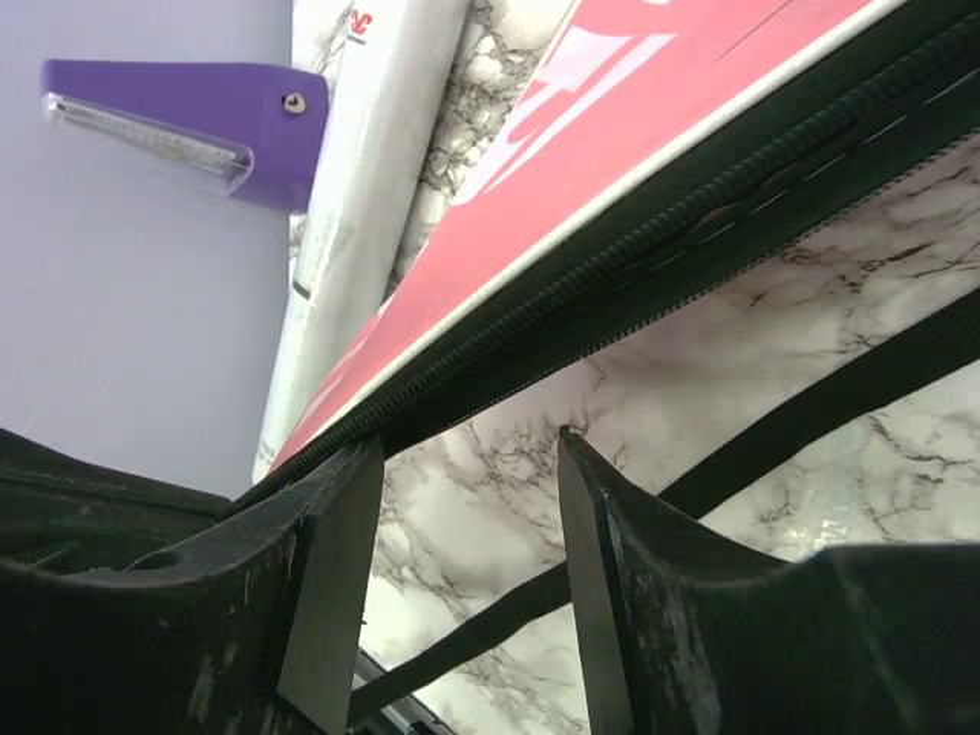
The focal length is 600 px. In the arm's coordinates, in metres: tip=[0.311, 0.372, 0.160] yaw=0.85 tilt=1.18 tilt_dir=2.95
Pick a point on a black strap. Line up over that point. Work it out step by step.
Black strap: pixel (797, 411)
Spot straight below the gripper: (754, 428)
Gap right in the image ≈ 0.017 m
Gap up in the image ≈ 0.007 m
Image right, in the arm's axes = (cos(yaw), sin(yaw)) = (cos(0.85), sin(0.85)) = (0.660, 0.751)
Image up, in the arm's axes = (-sin(yaw), cos(yaw)) = (-0.751, 0.660)
Move = gap right * image right + gap up * image up = 0.017 * (0.660, 0.751) + 0.007 * (-0.751, 0.660) = (0.006, 0.017) m
New position = tip + move = (0.311, 0.372) + (0.006, 0.017) = (0.317, 0.389) m
Length of the move = sqrt(0.006^2 + 0.017^2) = 0.018 m
Lined up already (within 0.02 m)? 0.018 < 0.02, so yes
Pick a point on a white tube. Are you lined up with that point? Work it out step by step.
White tube: pixel (369, 184)
Spot straight below the gripper: (754, 428)
Gap right in the image ≈ -0.220 m
Gap up in the image ≈ 0.152 m
Image right, in the arm's axes = (cos(yaw), sin(yaw)) = (cos(0.85), sin(0.85)) = (0.660, 0.751)
Image up, in the arm's axes = (-sin(yaw), cos(yaw)) = (-0.751, 0.660)
Move = gap right * image right + gap up * image up = -0.220 * (0.660, 0.751) + 0.152 * (-0.751, 0.660) = (-0.259, -0.065) m
New position = tip + move = (0.311, 0.372) + (-0.259, -0.065) = (0.052, 0.307) m
Length of the move = sqrt((-0.259)^2 + (-0.065)^2) = 0.267 m
Lined up (within 0.02 m)? 0.267 >= 0.02, so no
